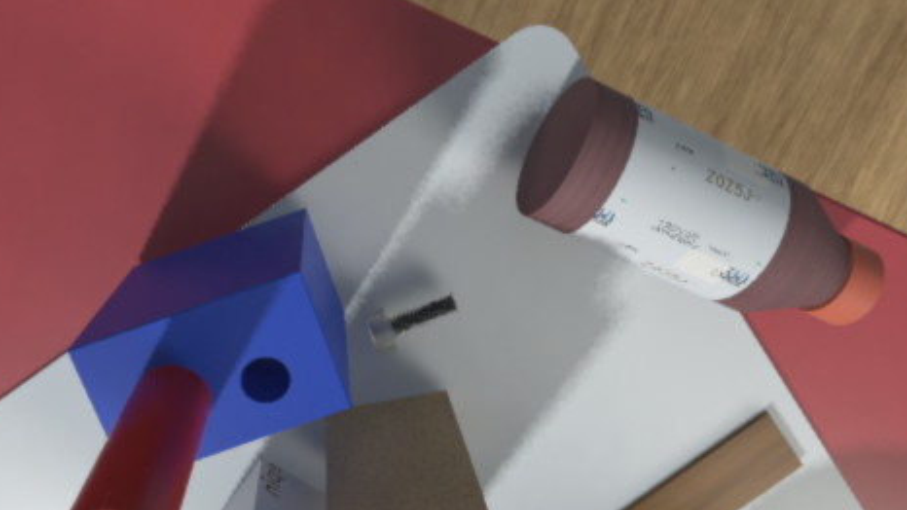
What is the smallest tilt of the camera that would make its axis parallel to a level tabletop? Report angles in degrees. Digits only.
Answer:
72
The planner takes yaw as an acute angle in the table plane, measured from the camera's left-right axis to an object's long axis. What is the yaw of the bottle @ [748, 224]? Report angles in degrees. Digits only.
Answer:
26
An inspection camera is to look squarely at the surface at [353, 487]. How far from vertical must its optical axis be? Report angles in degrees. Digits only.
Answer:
90
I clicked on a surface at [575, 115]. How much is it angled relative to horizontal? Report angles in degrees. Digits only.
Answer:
90
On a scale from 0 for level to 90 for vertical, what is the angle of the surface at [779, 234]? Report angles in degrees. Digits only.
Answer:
13
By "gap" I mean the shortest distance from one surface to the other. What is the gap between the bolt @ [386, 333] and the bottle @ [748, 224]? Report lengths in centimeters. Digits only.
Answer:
4.0
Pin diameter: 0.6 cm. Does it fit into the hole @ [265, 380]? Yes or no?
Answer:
Yes.
